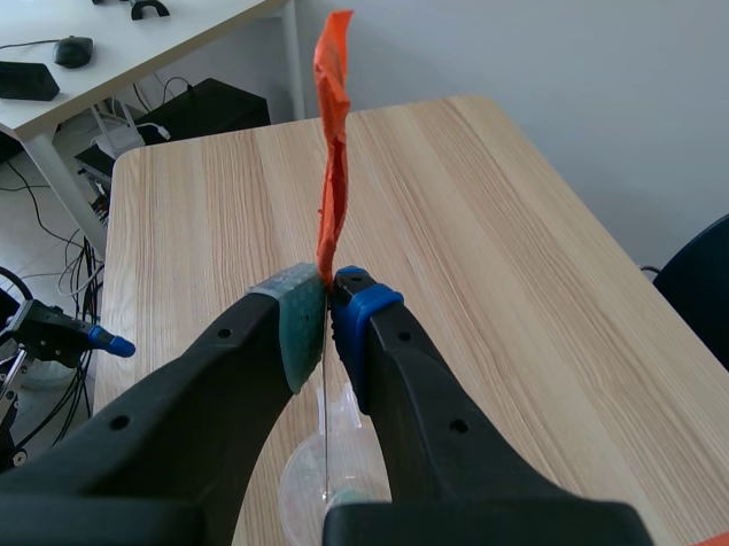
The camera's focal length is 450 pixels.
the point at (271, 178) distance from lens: 61.1 centimeters
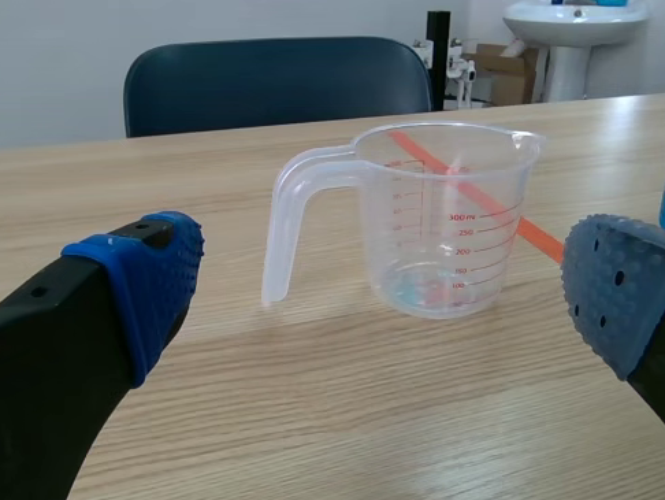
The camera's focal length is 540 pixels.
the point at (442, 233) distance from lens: 24.8 centimeters
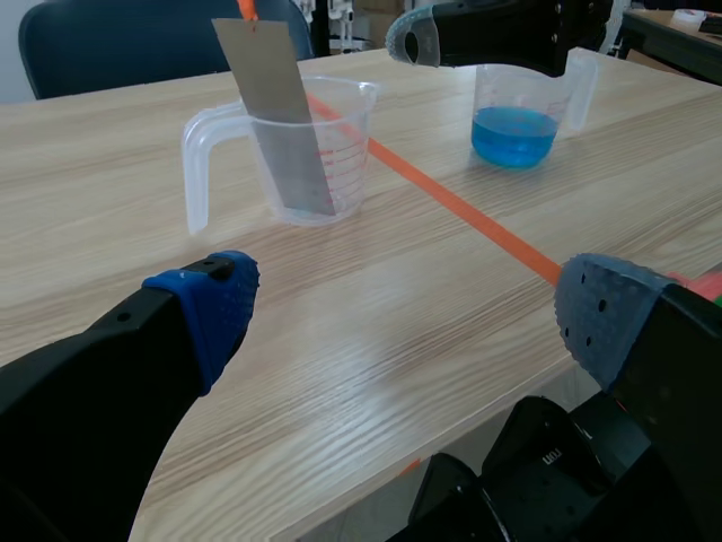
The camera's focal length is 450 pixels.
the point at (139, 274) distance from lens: 29.2 centimeters
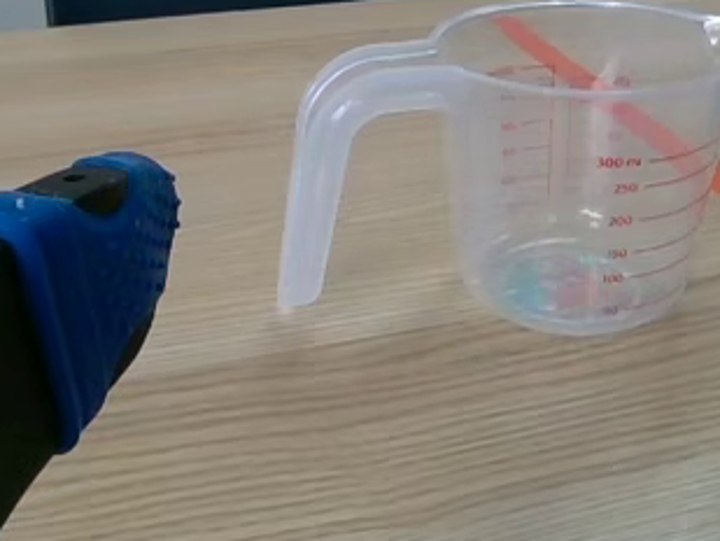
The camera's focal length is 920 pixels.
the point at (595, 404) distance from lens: 25.9 centimeters
